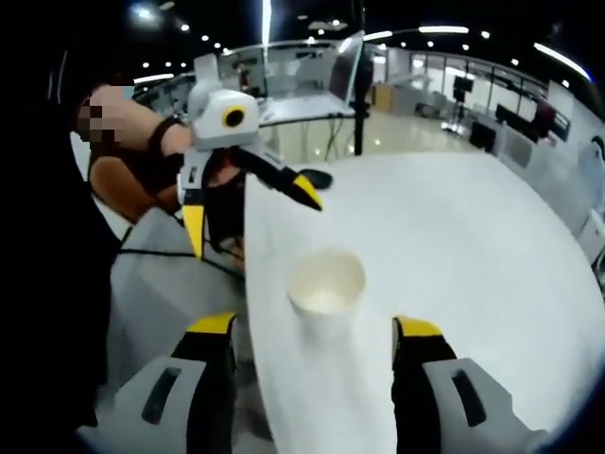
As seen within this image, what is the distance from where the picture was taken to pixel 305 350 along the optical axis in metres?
0.218

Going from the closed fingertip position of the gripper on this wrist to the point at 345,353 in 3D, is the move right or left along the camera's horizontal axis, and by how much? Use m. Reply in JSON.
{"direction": "right", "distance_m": 0.029}

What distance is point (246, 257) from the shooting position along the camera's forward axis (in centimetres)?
33.0

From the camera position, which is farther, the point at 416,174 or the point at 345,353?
the point at 416,174

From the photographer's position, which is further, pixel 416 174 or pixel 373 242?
pixel 416 174

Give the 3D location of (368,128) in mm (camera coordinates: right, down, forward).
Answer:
(1068, -1971, 3418)

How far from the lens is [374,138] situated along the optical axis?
302.7 cm

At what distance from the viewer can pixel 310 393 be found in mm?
176

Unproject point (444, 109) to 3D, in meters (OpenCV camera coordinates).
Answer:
(3.472, -3.190, 3.717)

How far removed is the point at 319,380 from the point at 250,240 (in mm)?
262

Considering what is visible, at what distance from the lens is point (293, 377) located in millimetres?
192

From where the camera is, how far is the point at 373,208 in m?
0.404

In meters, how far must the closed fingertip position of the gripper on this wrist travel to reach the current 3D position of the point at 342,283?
0.057

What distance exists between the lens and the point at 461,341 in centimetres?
19.3

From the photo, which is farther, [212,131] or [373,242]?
[373,242]

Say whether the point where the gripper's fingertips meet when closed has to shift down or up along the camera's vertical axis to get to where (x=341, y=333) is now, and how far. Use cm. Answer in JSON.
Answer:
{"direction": "down", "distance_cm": 7.6}

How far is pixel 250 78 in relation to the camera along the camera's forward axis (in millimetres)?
4159

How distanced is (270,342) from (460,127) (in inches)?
218.03

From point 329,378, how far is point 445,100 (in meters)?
5.998

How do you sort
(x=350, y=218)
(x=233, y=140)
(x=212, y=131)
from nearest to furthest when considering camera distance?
(x=212, y=131) < (x=233, y=140) < (x=350, y=218)

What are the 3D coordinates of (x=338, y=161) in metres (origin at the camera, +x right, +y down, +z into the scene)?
(0.077, -0.204, 0.565)

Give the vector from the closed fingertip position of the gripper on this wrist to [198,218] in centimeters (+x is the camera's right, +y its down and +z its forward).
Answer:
(-11.0, -6.6, 2.6)

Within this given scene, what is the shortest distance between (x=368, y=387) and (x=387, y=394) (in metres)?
0.027

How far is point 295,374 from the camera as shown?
195mm

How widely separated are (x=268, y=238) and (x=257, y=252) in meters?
0.034

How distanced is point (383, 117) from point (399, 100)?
73.5 cm

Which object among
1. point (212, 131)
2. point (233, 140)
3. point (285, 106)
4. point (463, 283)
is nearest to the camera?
point (212, 131)
